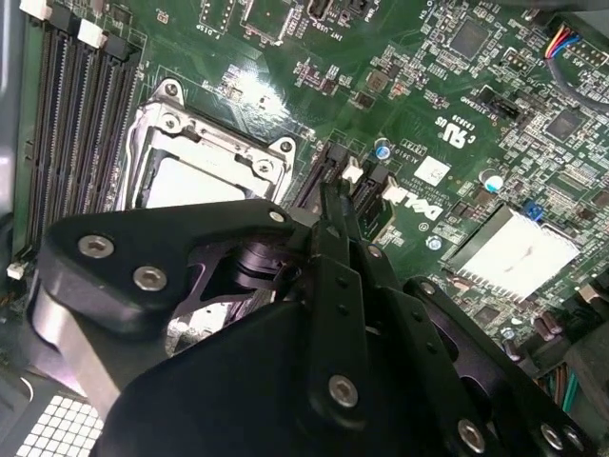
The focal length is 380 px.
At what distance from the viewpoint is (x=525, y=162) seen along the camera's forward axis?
0.17 m

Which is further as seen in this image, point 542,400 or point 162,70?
point 162,70

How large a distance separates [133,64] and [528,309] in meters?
0.25

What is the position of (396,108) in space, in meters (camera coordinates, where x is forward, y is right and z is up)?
(0.164, 0.041, 0.052)

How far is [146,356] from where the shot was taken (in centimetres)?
6.7

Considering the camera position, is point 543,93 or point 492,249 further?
point 492,249

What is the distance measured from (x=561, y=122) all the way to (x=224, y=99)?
0.484 feet

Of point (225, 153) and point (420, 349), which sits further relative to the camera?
point (225, 153)

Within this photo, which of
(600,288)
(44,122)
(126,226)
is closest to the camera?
(126,226)

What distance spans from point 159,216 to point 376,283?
6.2 cm

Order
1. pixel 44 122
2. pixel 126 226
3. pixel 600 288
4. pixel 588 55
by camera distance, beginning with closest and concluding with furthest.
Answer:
pixel 126 226
pixel 588 55
pixel 44 122
pixel 600 288

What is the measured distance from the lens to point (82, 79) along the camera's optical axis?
0.16m

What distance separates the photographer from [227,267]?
10.9 cm

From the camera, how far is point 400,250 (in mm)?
206

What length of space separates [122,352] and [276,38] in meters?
0.13

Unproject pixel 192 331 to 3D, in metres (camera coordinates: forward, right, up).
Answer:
(0.255, -0.075, -0.072)

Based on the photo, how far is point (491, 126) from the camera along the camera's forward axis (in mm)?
165

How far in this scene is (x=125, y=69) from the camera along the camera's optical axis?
0.16m

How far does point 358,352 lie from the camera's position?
7.3 centimetres

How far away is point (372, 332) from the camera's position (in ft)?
0.31

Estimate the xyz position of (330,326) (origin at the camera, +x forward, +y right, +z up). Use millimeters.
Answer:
(77, 6, -20)

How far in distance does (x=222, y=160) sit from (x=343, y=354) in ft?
0.42

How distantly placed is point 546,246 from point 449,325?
0.370ft
